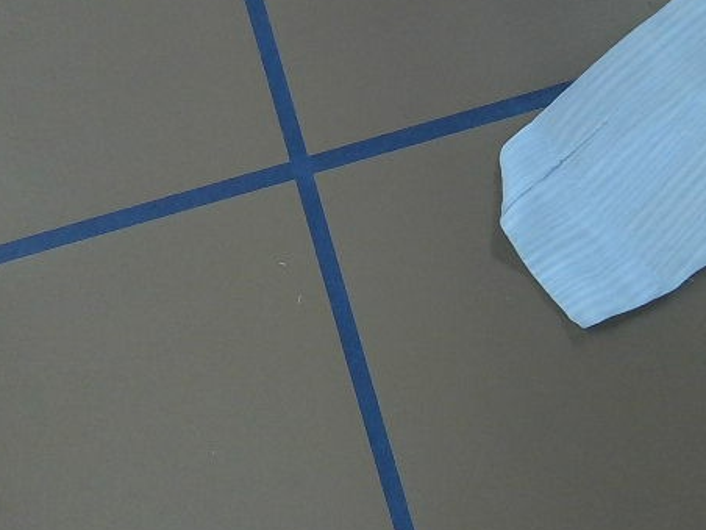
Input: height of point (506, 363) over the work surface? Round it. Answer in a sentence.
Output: It's 0 centimeters up.
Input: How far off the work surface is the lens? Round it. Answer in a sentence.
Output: The camera is at 38 centimeters.
